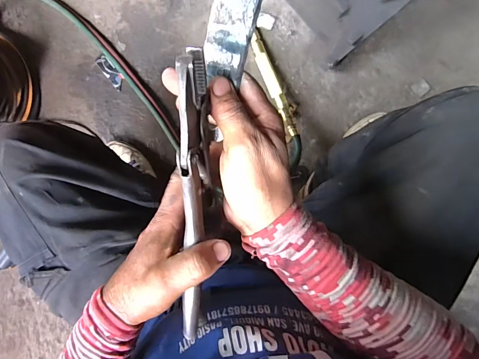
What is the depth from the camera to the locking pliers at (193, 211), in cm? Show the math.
Opposite edges: (188, 48), (197, 334)
Actual size parallel to the image plane ~ 21.8 cm
Apparent size = sqrt((197 - 188)**2 + (334 - 48)**2) = 286 px
Focal length ~ 340 px
Distance from the camera = focal length * actual size / apparent size = 340 * 21.8 / 286 = 25.9 cm
